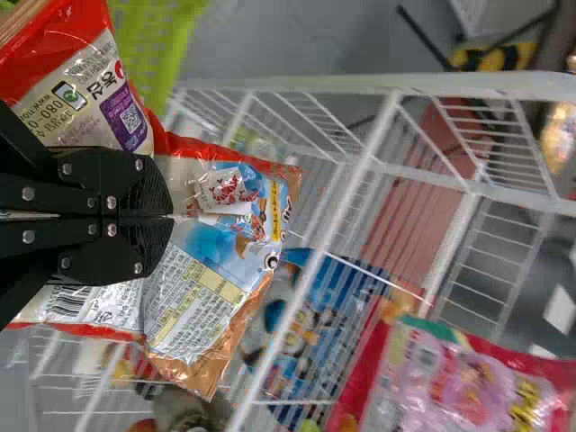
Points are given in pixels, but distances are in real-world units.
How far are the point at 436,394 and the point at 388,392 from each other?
5.1 centimetres

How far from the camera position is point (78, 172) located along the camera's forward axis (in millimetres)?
112

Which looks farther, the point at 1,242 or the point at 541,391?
the point at 541,391

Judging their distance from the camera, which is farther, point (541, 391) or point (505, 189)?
point (505, 189)

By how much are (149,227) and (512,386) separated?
41.4 centimetres

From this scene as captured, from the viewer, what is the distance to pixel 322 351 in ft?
1.645

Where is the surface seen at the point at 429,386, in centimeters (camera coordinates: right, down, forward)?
(15.1, 19.0, 38.6)

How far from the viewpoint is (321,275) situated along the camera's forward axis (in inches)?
20.88

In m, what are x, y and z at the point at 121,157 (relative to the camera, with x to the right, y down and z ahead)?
(-0.063, -0.021, 0.130)

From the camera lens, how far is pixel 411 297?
1.598 feet

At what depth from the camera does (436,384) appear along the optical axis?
1.265 ft

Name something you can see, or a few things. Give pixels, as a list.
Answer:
- bag [220, 247]

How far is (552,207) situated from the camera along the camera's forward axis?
0.438 m

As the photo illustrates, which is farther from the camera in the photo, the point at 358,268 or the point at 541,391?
the point at 358,268

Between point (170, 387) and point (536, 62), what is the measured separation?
3.850 ft

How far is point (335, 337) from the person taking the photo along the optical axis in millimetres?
499

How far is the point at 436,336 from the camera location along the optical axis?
0.410 meters

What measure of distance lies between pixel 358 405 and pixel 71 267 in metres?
0.393
